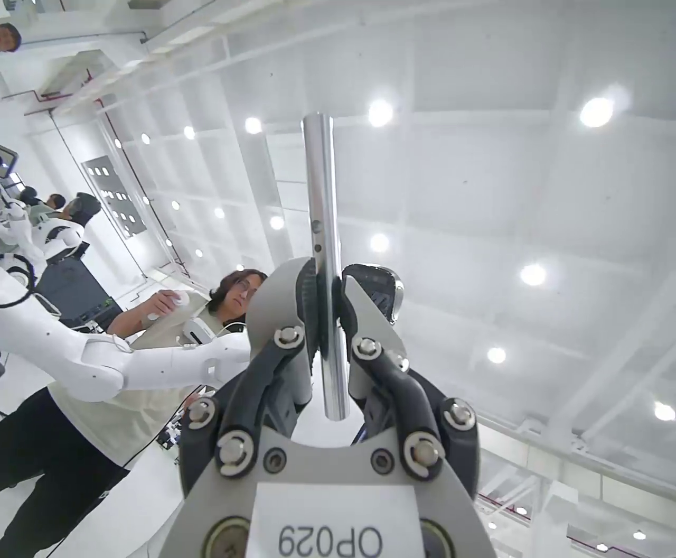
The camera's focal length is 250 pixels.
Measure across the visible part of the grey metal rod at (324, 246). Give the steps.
Physical size ≈ 15.3 cm
Endpoints: (316, 113), (336, 420)
Size in the image = √((336 − 316)² + (420 − 113)²) = 308 px
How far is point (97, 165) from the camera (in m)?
5.679
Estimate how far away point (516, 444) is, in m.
3.884
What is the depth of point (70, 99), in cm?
466.4
